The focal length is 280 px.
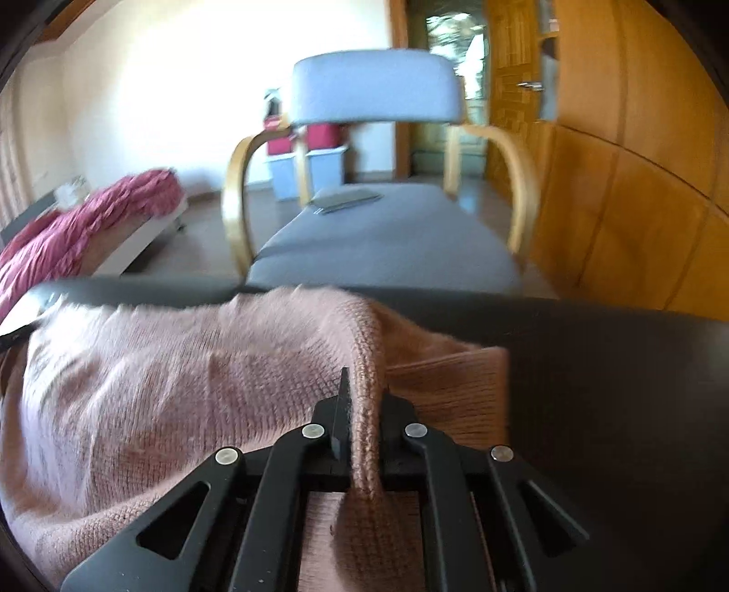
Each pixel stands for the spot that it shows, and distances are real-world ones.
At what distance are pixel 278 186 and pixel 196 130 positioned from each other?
1.034 m

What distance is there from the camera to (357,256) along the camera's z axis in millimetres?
463

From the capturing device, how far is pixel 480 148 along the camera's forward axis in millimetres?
2433

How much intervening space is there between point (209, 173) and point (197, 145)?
0.301 m

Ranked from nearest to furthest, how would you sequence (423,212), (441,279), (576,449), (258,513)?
(258,513) < (576,449) < (441,279) < (423,212)

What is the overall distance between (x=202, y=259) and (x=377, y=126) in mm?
1582

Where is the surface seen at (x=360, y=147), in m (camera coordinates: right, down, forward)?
(-0.002, -1.236, 1.973)

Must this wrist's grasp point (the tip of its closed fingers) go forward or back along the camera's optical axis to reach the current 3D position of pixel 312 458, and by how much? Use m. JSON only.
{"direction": "back", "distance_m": 0.060}

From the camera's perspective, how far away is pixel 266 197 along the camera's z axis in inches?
79.73

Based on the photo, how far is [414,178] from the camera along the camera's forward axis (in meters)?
2.183

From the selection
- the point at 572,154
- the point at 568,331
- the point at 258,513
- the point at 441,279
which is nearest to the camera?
the point at 258,513

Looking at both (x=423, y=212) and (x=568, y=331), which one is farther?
(x=423, y=212)

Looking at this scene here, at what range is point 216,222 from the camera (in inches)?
68.37

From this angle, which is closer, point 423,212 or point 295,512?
point 295,512

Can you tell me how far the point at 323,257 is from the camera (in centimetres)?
46.6

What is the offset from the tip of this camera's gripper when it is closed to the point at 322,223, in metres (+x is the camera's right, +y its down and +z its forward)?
(-0.081, -0.205, 0.438)

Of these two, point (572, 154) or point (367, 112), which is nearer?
point (367, 112)

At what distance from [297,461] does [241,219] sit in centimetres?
41.2

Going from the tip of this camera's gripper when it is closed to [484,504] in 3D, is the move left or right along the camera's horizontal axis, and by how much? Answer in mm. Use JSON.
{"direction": "right", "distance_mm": 32}

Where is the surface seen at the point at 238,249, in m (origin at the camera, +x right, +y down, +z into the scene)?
(-0.197, -0.089, 0.419)

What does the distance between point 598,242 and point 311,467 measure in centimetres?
107.6

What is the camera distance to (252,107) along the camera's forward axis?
5.531 ft

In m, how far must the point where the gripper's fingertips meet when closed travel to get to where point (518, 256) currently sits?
0.445

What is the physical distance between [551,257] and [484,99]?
187.5cm

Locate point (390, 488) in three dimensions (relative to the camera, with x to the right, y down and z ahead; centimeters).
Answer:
(0.8, 5.1, 6.5)

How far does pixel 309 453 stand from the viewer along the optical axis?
2.73 inches

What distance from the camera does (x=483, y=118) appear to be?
2.010 metres
